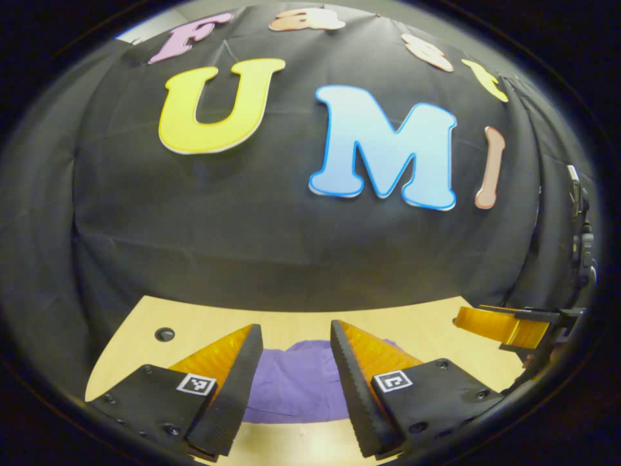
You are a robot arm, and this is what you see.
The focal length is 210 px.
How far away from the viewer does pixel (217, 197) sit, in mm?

484 millimetres

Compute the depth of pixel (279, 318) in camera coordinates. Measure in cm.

56.3 centimetres

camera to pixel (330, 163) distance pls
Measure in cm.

47.1 centimetres

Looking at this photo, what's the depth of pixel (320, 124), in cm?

44.7 centimetres

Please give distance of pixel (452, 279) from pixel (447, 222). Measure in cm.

25.5 centimetres

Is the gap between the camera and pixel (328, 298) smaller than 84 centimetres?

Yep

